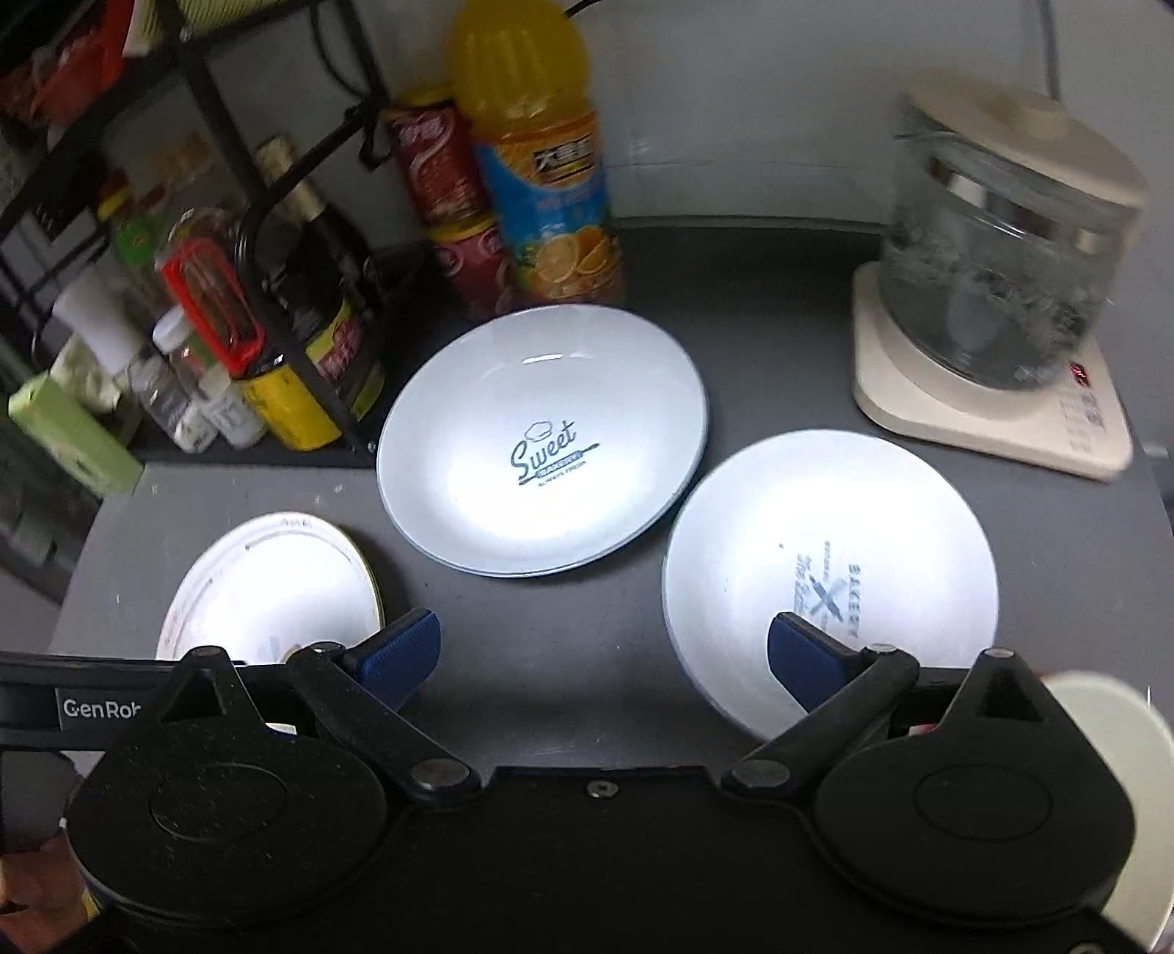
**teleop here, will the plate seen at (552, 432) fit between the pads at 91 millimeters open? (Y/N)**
N

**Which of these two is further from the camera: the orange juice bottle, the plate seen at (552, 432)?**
The plate

